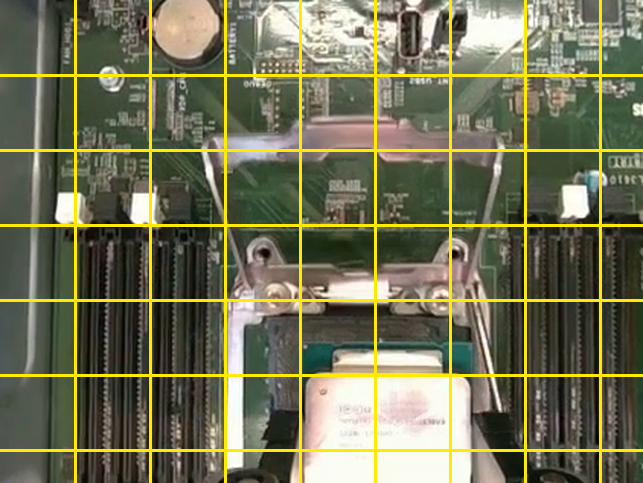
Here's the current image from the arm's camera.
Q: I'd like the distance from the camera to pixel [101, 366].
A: The camera is 18.1 centimeters from pixel [101, 366].
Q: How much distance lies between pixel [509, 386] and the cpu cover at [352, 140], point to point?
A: Around 8.4 centimeters, point to point.
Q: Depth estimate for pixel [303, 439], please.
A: It's roughly 15.7 centimeters from the lens.
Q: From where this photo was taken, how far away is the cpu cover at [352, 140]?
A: Looks like 17.6 centimeters.
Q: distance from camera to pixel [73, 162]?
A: Looks like 18.2 centimeters.
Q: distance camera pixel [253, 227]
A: Depth: 17.9 centimeters.
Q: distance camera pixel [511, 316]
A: The camera is 17.2 centimeters from pixel [511, 316].
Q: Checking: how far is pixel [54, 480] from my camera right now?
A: Somewhere near 18.2 centimeters.
